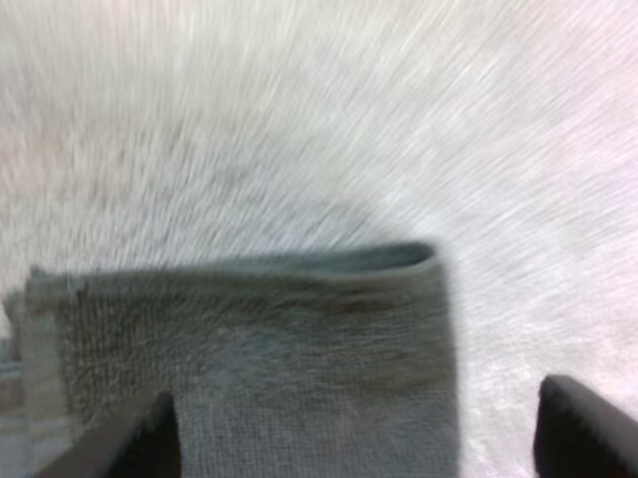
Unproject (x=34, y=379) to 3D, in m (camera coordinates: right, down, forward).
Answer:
(-0.098, 0.043, 0.201)

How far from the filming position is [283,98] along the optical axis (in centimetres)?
21.6

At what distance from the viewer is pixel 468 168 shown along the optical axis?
9.21 inches

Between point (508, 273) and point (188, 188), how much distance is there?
130mm

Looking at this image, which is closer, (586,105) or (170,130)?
(170,130)

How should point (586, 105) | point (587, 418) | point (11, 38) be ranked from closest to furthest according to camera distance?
point (587, 418), point (11, 38), point (586, 105)

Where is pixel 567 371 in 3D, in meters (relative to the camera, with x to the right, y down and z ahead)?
(0.100, 0.052, 0.259)

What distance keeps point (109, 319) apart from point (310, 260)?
0.240 feet

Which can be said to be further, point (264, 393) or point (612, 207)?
point (612, 207)

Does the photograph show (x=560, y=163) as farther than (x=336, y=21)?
Yes

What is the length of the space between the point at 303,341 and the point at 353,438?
0.039 meters

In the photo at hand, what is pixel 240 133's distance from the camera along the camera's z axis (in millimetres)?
216

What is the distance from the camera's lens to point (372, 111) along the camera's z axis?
223mm

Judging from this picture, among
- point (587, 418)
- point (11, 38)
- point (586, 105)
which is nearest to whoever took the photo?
point (587, 418)

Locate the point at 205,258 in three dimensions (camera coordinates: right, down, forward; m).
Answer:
(-0.046, 0.003, 0.222)

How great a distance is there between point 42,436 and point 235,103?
0.427 feet

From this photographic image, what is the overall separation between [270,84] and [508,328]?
136 millimetres

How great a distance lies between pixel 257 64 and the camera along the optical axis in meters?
0.211

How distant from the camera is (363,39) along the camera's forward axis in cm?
21.6

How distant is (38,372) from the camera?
20.1cm

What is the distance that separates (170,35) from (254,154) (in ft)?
0.157

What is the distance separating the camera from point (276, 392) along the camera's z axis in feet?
0.694

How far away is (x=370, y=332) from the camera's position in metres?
0.216
